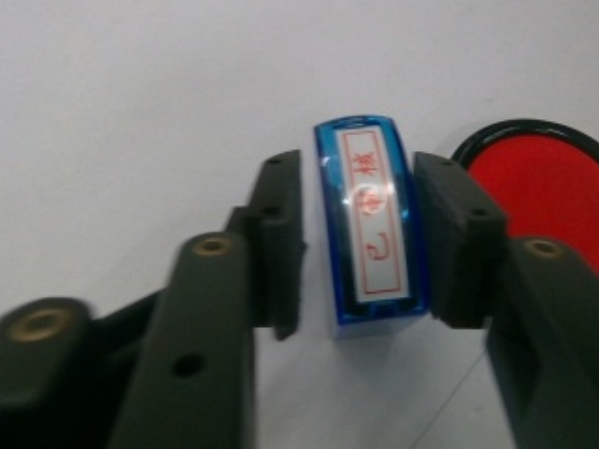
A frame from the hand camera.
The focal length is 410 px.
**Question:** Measure the straight-line distance from the blue self-inking stamp near (369, 225) to pixel (135, 49).
**Answer:** That's roughly 132 millimetres.

**Question:** Relative to pixel (208, 283), how far back does the blue self-inking stamp near (369, 225) sit?
**Answer:** The blue self-inking stamp near (369, 225) is farther by 26 millimetres.

**Question:** how far away is pixel (382, 143) from pixel (208, 283)
**Answer:** They're about 58 millimetres apart.

